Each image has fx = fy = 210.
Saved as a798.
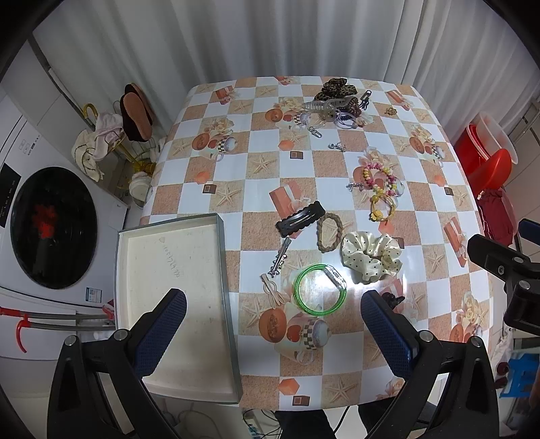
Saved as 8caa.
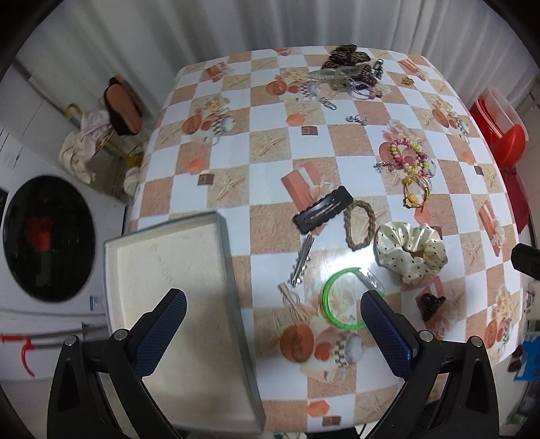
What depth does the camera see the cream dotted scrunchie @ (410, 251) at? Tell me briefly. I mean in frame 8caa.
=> Somewhere near 22.3 centimeters.
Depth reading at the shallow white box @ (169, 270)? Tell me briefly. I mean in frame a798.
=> That's 32.1 centimeters.
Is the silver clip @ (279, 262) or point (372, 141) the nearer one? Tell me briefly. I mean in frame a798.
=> The silver clip @ (279, 262) sits closer.
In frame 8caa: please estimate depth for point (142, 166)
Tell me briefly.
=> Roughly 33.4 centimeters from the viewpoint.
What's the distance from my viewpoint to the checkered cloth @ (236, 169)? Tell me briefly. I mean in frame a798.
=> It's roughly 38.8 centimeters from the lens.
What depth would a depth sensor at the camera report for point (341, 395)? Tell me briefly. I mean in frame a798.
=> Estimated at 23.8 centimeters.
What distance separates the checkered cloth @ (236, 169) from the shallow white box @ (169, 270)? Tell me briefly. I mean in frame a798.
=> Straight line: 22.6 centimeters.
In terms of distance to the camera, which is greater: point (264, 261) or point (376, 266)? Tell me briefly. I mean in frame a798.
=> It's point (264, 261).
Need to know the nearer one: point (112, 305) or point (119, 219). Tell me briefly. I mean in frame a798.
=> Point (112, 305), it seems.
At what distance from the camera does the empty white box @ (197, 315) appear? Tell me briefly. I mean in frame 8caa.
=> Roughly 24.5 centimeters.
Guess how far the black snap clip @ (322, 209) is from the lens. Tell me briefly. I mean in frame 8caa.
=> It's roughly 26.4 centimeters from the lens.
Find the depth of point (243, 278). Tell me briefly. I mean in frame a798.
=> The depth is 31.8 centimeters.
